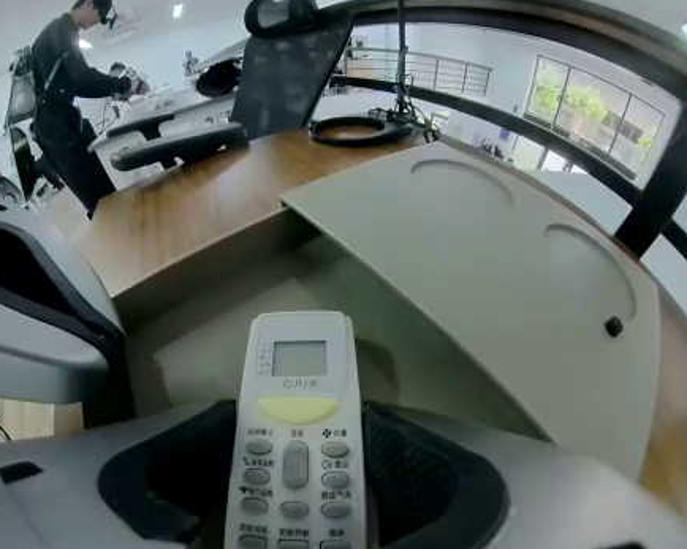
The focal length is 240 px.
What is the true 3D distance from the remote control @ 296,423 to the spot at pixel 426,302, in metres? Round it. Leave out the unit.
0.07
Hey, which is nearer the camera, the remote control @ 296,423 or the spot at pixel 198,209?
remote control @ 296,423
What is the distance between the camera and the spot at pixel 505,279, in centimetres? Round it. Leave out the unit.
11
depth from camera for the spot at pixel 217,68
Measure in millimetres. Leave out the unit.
816
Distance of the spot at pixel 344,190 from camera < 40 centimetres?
yes
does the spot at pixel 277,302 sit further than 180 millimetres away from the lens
no
